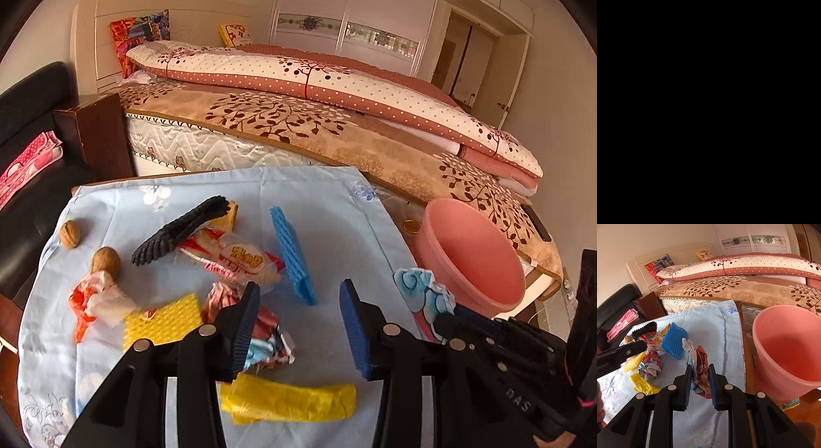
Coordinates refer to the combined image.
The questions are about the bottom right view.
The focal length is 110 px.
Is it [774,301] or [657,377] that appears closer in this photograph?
[657,377]

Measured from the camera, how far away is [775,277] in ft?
1.407

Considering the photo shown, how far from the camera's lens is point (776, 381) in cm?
13.7

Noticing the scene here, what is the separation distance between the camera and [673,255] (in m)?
1.266

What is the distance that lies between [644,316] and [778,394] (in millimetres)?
1122

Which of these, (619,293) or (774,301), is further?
(619,293)

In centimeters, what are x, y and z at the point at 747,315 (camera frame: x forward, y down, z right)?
(42.9, -9.1, 16.7)

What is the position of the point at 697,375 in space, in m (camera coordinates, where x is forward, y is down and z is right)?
(0.109, 0.043, -0.012)

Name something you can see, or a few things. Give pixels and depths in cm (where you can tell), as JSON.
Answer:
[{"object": "pink bucket", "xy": [763, 345]}, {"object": "crumpled paper wad", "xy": [699, 362], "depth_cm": 11.9}]

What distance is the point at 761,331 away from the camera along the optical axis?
0.230 m

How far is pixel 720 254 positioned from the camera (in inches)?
84.22

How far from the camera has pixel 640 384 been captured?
0.156 meters

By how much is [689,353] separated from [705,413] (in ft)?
0.318

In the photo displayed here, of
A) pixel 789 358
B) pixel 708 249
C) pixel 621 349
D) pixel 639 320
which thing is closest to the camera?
pixel 621 349

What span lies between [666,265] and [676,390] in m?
1.607

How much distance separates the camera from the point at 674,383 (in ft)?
0.274

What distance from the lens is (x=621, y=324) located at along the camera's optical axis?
854 mm

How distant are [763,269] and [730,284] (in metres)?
0.211
